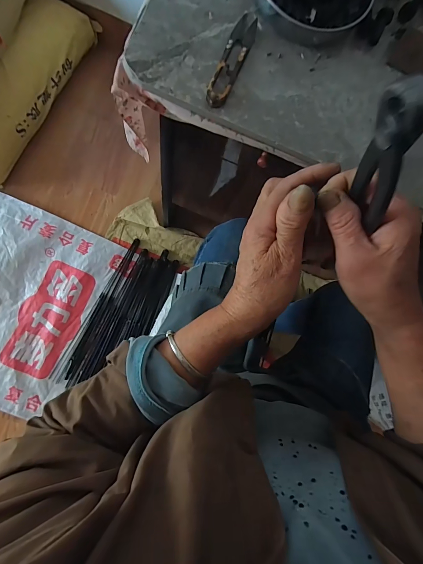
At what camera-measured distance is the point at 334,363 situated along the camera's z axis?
0.529m

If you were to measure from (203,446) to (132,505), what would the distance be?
0.054 meters

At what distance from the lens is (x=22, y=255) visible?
100.1cm

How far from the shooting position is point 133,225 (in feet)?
3.491

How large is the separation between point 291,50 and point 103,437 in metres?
0.441

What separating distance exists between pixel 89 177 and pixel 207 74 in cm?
87.7

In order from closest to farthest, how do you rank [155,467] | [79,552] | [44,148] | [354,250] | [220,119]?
[79,552] < [155,467] < [354,250] < [220,119] < [44,148]

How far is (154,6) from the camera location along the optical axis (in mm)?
325

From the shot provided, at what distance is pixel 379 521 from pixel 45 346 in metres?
1.046

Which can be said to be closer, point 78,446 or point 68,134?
point 78,446

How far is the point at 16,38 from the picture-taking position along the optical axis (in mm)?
892

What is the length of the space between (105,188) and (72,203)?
0.405ft

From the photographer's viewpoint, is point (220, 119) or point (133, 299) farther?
point (133, 299)

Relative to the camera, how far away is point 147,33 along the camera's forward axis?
321 millimetres

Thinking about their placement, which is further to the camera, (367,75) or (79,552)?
(367,75)

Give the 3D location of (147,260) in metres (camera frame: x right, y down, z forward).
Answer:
(-0.225, -0.076, 1.054)

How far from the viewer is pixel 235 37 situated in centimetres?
33.0

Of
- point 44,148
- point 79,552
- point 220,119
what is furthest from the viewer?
point 44,148

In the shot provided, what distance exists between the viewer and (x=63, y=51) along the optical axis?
0.981m

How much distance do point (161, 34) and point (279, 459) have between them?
0.430m

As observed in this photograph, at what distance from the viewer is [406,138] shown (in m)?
0.150

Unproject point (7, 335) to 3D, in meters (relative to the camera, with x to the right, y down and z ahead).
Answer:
(-0.673, 0.175, 0.992)

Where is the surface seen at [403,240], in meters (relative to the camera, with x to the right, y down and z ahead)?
(0.132, -0.028, 0.206)
